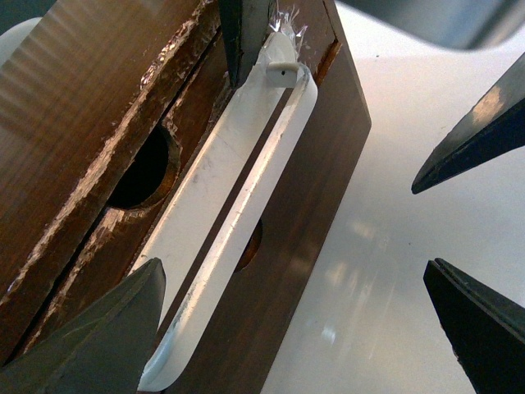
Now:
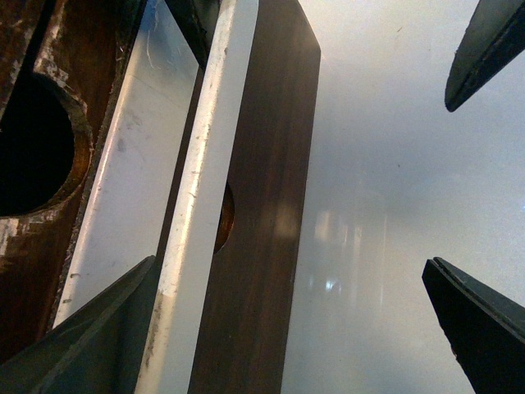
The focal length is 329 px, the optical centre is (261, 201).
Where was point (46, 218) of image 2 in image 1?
[138, 215]
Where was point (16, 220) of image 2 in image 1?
[123, 212]
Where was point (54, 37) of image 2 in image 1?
[177, 105]
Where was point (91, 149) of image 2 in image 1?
[176, 177]
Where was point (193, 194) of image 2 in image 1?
[232, 226]
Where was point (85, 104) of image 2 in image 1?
[181, 148]
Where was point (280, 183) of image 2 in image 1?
[304, 229]
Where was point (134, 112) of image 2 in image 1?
[209, 158]
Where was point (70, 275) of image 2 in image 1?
[141, 255]
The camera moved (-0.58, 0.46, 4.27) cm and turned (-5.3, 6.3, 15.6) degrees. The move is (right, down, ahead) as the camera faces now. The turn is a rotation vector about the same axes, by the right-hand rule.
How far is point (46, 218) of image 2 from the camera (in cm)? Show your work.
In image 1: (138, 215)
Lens distortion: small
Without the rotation = (138, 215) rotated by (5.3, -6.3, -15.6) degrees = (101, 224)
Parallax in x = 101 − 46 = 55 px
Pixels from centre = 101 − 261 = -160 px
Depth = (focal length × move right − pixels from centre × move ahead) ÷ parallax = (329 × (-0.58) − (-160) × 4.27) ÷ 55 = (-190.82 − (-683.2)) ÷ 55 = 492.38 ÷ 55 = 9.0 cm
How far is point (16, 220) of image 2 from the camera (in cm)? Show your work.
In image 1: (123, 212)
Lens distortion: small
Without the rotation = (123, 212) rotated by (5.3, -6.3, -15.6) degrees = (84, 225)
Parallax in x = 84 − 16 = 68 px
Pixels from centre = 84 − 261 = -177 px
Depth = (focal length × move right − pixels from centre × move ahead) ÷ parallax = (329 × (-0.58) − (-177) × 4.27) ÷ 68 = (-190.82 − (-755.79)) ÷ 68 = 564.97 ÷ 68 = 8.3 cm
